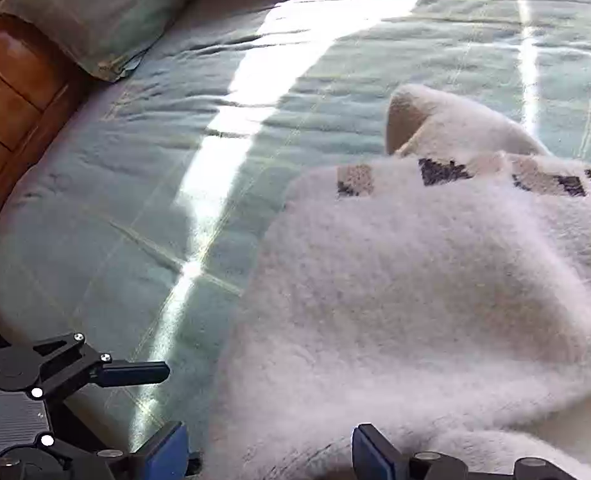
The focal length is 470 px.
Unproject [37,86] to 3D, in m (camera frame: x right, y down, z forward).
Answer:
(-0.621, -0.404, 1.022)

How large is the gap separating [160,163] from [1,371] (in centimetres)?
45.3

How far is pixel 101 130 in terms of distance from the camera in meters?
0.887

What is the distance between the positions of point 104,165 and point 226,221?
380 mm

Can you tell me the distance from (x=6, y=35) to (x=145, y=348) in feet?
3.125

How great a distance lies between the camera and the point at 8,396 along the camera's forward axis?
0.241 m

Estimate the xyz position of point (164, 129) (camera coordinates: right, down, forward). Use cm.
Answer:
(-20.2, -17.8, 72.4)

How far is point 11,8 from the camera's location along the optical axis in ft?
2.930

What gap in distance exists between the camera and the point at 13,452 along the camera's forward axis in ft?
0.683

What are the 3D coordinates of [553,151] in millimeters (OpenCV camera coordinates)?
(221, -84, 368)

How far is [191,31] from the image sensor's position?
980 mm

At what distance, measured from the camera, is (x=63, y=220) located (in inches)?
29.30

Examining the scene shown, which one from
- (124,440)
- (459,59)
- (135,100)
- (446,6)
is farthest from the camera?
(135,100)

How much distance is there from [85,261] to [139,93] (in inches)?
16.65

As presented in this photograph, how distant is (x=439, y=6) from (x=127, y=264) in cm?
53.3

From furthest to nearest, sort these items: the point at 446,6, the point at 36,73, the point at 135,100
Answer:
the point at 36,73 > the point at 135,100 > the point at 446,6

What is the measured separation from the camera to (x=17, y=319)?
66.6 cm

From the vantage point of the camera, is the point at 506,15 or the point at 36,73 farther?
the point at 36,73

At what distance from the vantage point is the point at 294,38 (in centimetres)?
69.9

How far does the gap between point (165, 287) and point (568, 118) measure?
44.3cm

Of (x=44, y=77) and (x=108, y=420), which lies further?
(x=44, y=77)

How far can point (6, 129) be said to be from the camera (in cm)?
98.9

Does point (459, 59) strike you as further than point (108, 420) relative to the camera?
Yes
